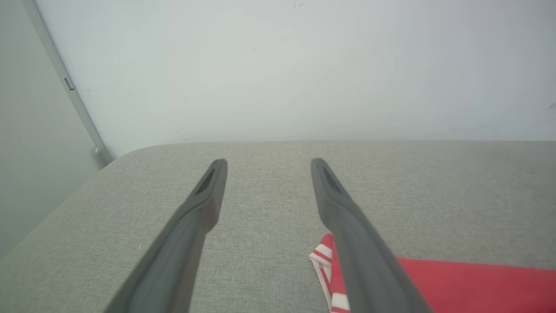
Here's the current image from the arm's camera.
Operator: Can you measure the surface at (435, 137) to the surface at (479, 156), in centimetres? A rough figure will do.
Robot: roughly 30 cm
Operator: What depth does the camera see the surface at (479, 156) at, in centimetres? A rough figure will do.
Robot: It's 36 cm away.
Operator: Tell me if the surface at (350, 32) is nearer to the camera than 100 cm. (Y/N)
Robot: Y
